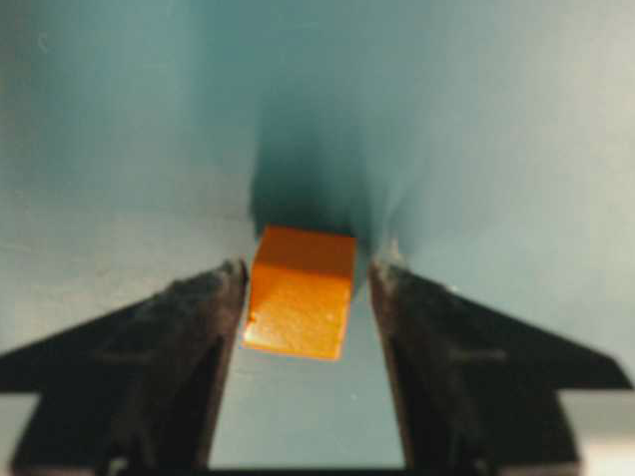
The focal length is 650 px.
what is distance of the small orange block @ (299, 298) to the camera
Roughly is fine.
15 cm
Pick the farther one: point (197, 279) or point (169, 224).
point (169, 224)
In this image, which is closer: point (360, 290) or point (496, 103)?
point (496, 103)
how far away is point (223, 153) from the camera in this shot
Roughly is fine.
17 cm
the depth at point (364, 459)? Roughly is fine.
20 cm
So how far away from us is point (315, 127) in this picture? Roughly is fine.
16 cm
